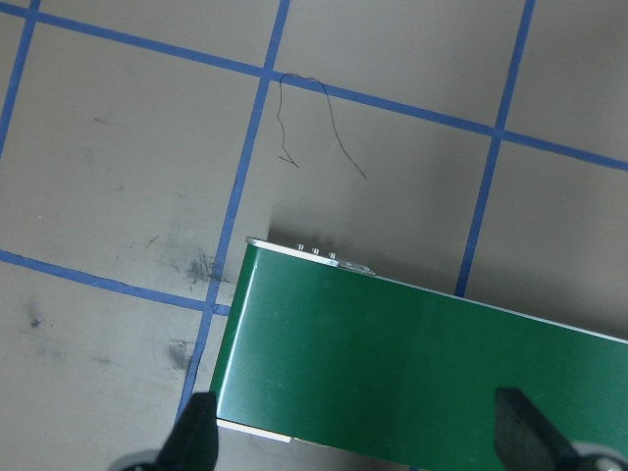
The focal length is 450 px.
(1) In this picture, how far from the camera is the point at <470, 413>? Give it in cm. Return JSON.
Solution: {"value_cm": 39.3}
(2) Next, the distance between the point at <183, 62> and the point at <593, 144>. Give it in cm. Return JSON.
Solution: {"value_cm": 42.7}
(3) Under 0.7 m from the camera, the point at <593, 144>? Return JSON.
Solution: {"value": true}
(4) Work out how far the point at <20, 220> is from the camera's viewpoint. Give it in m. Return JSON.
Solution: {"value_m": 0.452}
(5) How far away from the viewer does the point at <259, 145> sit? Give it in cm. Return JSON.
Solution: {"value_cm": 45.7}
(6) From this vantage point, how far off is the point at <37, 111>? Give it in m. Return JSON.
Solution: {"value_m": 0.452}
